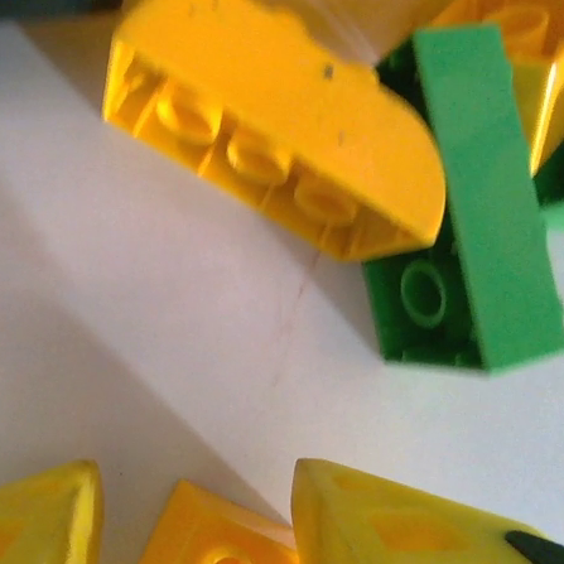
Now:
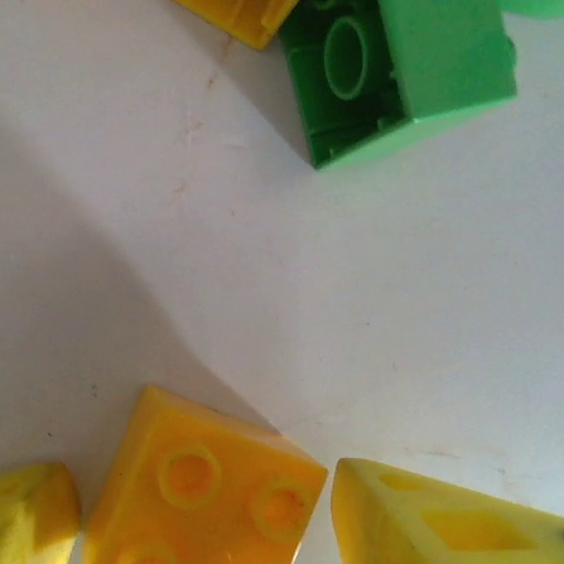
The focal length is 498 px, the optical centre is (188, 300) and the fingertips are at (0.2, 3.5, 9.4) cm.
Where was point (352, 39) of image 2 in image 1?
[431, 286]
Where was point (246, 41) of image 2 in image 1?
[332, 257]
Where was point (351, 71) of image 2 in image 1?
[427, 307]
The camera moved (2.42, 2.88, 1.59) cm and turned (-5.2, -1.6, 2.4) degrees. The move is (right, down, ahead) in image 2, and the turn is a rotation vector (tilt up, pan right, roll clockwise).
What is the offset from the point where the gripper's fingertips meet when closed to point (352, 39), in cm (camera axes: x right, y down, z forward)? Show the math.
Match in image 1: (431, 286)
Lens distortion: small
With the camera's turn undone = (431, 286) rotated by (5.2, 1.6, -2.4) degrees = (449, 229)
Shift in y = 229 - 39 = 190 px
Pixels from centre = 229 - 300 = -71 px
Depth = (focal length * move down - pixels from centre * move ahead) / shift = (498 * 2.88 - (-71) * 1.59) / 190 = (1434.24 - (-112.89)) / 190 = 1547.13 / 190 = 8.1 cm
Right of the camera = (x - centre x) * depth / focal length = (352 - 188) * 8.1 / 498 = 2.7 cm
Down from the camera = (y - centre y) * depth / focal length = (39 - 300) * 8.1 / 498 = -4.2 cm
From the fingertips = (right, down, depth) - fingertips = (2.7, -4.2, 8.1) - (0.2, 3.5, 9.4) = (2.5, -7.7, -1.3) cm
Between the fingers? no
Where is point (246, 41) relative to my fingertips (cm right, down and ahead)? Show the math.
Match in image 1: (332, 257)
Lens distortion: small
With the camera's turn undone = (332, 257) rotated by (5.2, 1.6, -2.4) degrees = (346, 204)
Shift in y = 204 - 41 = 163 px
Pixels from centre = 204 - 300 = -96 px
Depth = (focal length * move down - pixels from centre * move ahead) / shift = (498 * 2.88 - (-96) * 1.59) / 163 = (1434.24 - (-152.64)) / 163 = 1586.88 / 163 = 9.7 cm
Right of the camera = (x - centre x) * depth / focal length = (246 - 188) * 9.7 / 498 = 1.1 cm
Down from the camera = (y - centre y) * depth / focal length = (41 - 300) * 9.7 / 498 = -5.0 cm
From the fingertips = (right, down, depth) - fingertips = (1.1, -5.0, 9.7) - (0.2, 3.5, 9.4) = (0.9, -8.5, 0.3) cm
Between the fingers? no
